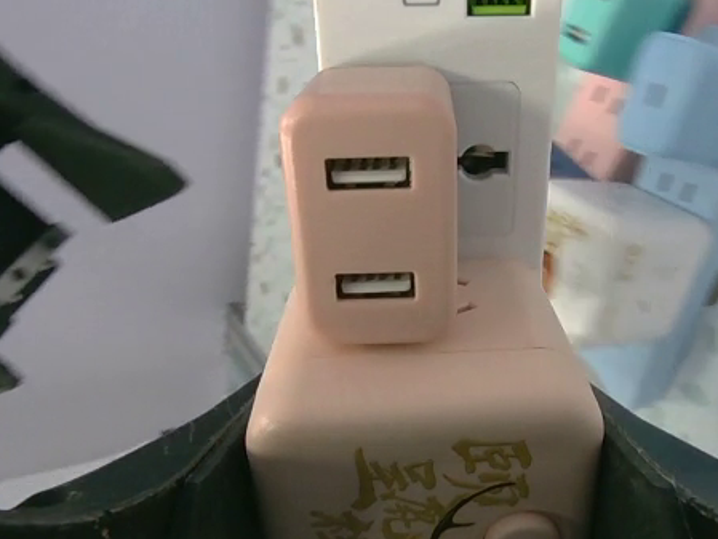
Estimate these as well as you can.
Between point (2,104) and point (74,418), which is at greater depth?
point (74,418)
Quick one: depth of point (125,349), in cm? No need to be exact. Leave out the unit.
87
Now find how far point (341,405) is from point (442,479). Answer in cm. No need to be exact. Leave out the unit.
2
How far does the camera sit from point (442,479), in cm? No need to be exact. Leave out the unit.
10
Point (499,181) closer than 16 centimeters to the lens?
Yes
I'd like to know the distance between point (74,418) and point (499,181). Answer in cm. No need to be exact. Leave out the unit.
87
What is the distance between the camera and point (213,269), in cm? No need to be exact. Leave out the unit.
88
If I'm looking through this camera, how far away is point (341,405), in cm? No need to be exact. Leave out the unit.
10
